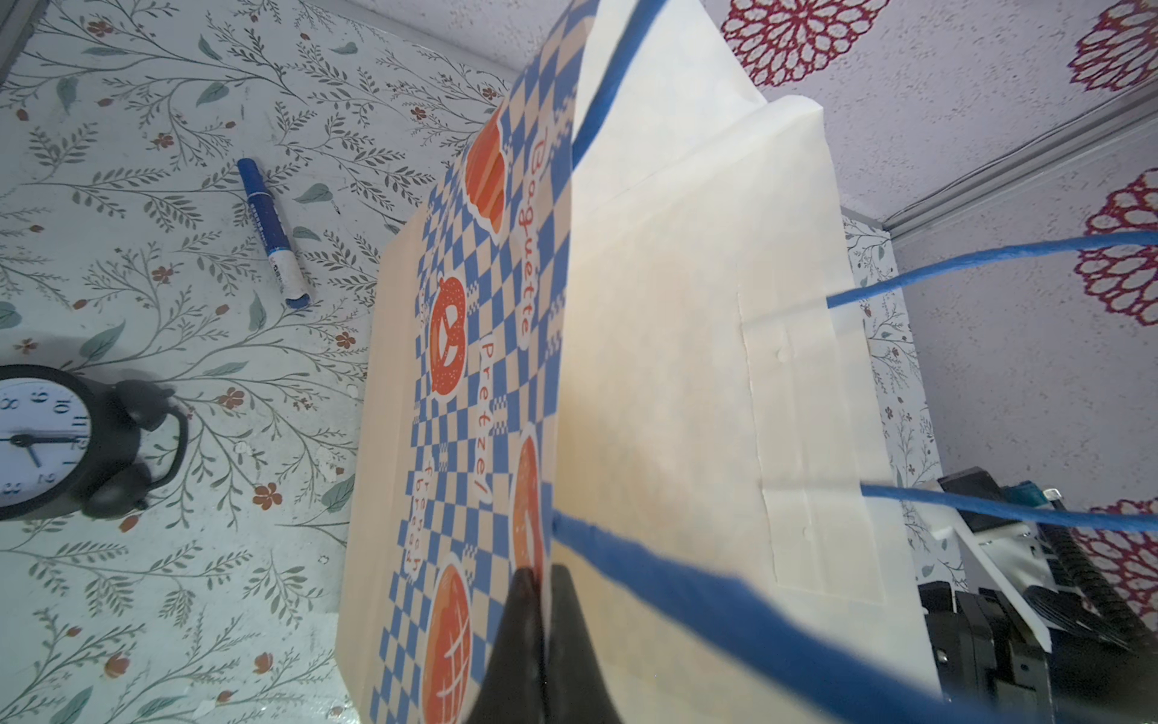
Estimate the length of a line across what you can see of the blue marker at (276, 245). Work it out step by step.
True size: about 13.4 cm
Endpoints: (243, 158), (301, 308)
Apparent size = sqrt((301 - 243)^2 + (308 - 158)^2) = 161 px
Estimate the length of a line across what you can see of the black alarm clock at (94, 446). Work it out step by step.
True size: about 8.2 cm
Endpoints: (94, 382), (94, 517)
Apparent size = 517 - 382 = 135 px
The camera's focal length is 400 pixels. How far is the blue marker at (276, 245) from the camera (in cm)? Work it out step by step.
Distance = focal length * true size / apparent size = 400 * 13.4 / 161 = 33.3 cm
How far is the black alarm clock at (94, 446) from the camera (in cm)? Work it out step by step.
Distance = focal length * true size / apparent size = 400 * 8.2 / 135 = 24.3 cm
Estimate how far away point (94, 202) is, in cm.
31.1
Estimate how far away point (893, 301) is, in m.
0.678
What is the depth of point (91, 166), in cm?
31.6
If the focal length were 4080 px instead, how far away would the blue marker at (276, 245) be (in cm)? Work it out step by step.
Distance = focal length * true size / apparent size = 4080 * 13.4 / 161 = 339.6 cm
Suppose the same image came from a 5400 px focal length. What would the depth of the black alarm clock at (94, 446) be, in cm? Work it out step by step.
Distance = focal length * true size / apparent size = 5400 * 8.2 / 135 = 328.0 cm
